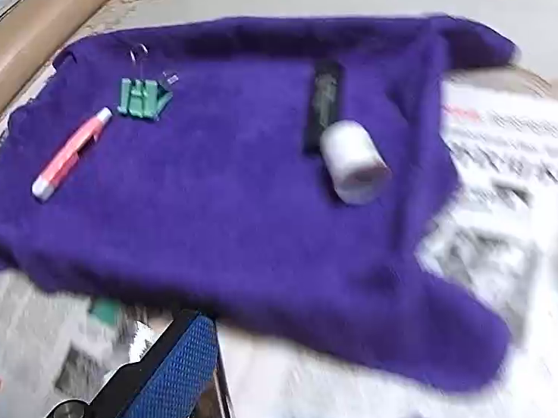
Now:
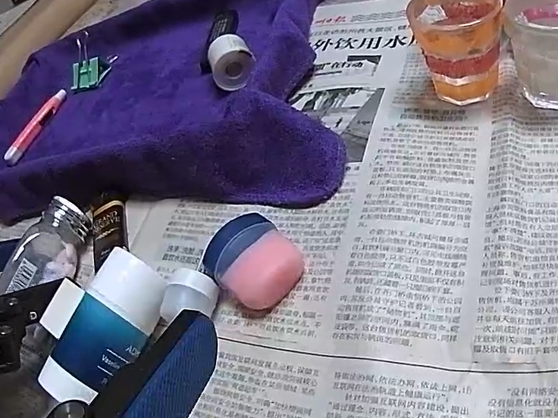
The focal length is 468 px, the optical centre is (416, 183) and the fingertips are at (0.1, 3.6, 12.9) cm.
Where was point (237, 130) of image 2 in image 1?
[394, 310]
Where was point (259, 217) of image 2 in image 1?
out of view
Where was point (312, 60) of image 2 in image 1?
[455, 184]
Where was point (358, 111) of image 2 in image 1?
[517, 280]
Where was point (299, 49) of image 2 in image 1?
[450, 179]
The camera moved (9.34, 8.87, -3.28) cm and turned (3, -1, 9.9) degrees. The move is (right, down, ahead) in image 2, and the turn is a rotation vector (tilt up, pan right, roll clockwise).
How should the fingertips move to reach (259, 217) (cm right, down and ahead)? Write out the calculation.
Same point in image 1: out of view, so can't triangulate
Depth by eye ≈ 19.6 cm
Right of the camera ≈ -6.9 cm
Down from the camera ≈ 1.5 cm
Offset = (right, down, depth) - fingertips = (-6.9, 1.5, 19.6) - (0.1, 3.6, 12.9) = (-7.0, -2.1, 6.7) cm
If I closed now, would that point be between the fingertips? no
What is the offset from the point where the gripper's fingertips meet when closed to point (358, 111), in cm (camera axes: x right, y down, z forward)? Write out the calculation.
Same point in image 1: (517, 280)
Lens distortion: small
With the camera's turn undone = (517, 280) rotated by (-3, 1, -9.9) degrees = (544, 286)
Parallax in x = 544 - 358 = 186 px
Pixels from centre = 544 - 416 = 128 px
Depth = (focal length × move right - pixels from centre × move ahead) / parallax = (468 × 9.34 - 128 × (-3.28)) / 186 = (4371.12 - (-419.84)) / 186 = 4790.96 / 186 = 25.8 cm
Right of the camera = (x - centre x) × depth / focal length = (358 - 416) × 25.8 / 468 = -3.2 cm
Down from the camera = (y - centre y) × depth / focal length = (111 - 183) × 25.8 / 468 = -4.0 cm
Offset = (right, down, depth) - fingertips = (-3.2, -4.0, 25.8) - (0.1, 3.6, 12.9) = (-3.3, -7.6, 12.9) cm
If I closed now, would that point be between the fingertips? no
